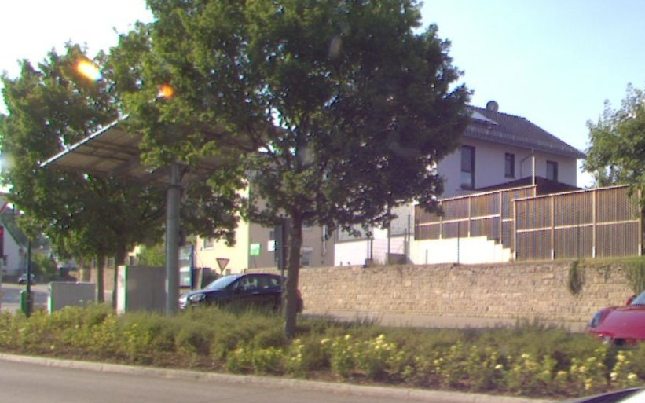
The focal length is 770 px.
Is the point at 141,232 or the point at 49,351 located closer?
the point at 49,351

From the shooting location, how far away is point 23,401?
35.7 feet

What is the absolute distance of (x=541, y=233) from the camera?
29.7 metres

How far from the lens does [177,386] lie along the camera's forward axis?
39.4ft

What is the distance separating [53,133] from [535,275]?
51.7 ft

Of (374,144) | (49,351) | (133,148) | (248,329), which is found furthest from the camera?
(133,148)

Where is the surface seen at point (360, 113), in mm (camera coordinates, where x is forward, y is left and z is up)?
(13270, -681, 1415)

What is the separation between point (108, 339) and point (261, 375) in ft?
15.1

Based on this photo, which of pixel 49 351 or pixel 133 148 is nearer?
pixel 49 351

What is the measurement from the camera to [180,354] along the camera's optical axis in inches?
570

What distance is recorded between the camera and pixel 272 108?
1393 centimetres

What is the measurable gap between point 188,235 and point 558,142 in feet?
109

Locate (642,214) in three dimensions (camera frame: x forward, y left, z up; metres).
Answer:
(25.67, -11.17, -0.37)

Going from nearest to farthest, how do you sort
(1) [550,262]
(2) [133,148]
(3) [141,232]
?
(2) [133,148] → (3) [141,232] → (1) [550,262]

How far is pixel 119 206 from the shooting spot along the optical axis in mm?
23244

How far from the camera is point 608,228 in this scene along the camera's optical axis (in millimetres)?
26921

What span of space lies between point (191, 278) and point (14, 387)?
42.6m

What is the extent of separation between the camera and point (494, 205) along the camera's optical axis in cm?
3340

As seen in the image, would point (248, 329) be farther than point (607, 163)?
No

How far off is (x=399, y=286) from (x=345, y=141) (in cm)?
2230

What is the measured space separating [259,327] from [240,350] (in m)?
2.57

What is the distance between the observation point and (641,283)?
22.7m

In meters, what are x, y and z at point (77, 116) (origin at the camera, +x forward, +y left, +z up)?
(21.55, 6.04, 2.01)
